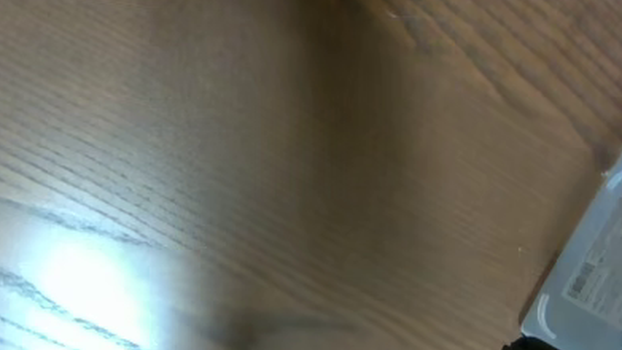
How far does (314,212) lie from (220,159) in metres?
0.071

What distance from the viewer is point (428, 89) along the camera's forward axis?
34.6 cm

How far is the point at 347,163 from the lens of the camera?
339 millimetres

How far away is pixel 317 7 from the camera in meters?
0.313

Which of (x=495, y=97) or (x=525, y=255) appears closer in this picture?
(x=495, y=97)

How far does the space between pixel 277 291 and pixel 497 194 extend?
16.9 cm

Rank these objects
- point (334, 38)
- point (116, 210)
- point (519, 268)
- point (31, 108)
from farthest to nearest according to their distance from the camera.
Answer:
1. point (519, 268)
2. point (334, 38)
3. point (116, 210)
4. point (31, 108)

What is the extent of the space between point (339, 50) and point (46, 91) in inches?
6.84

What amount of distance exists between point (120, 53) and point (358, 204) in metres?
0.177

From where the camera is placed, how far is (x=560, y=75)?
1.228ft

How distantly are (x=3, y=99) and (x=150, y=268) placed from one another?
13.0cm

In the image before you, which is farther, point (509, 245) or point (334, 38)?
point (509, 245)

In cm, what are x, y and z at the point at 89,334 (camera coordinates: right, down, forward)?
(-13.9, 10.1, 31.0)

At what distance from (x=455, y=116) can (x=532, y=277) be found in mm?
143

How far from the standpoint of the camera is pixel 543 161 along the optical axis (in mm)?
385

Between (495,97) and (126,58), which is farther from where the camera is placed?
(495,97)

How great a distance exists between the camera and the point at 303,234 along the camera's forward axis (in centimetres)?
34.0

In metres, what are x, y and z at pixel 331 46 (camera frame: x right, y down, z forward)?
(0.012, -0.078, 0.320)

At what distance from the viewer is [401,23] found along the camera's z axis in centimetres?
33.1

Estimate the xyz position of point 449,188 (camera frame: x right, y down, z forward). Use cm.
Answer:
(9.4, 0.9, 36.6)

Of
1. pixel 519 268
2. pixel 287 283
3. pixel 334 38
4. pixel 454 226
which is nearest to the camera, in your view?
pixel 334 38

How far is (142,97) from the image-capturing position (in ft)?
0.958

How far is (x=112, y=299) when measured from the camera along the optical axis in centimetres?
31.0
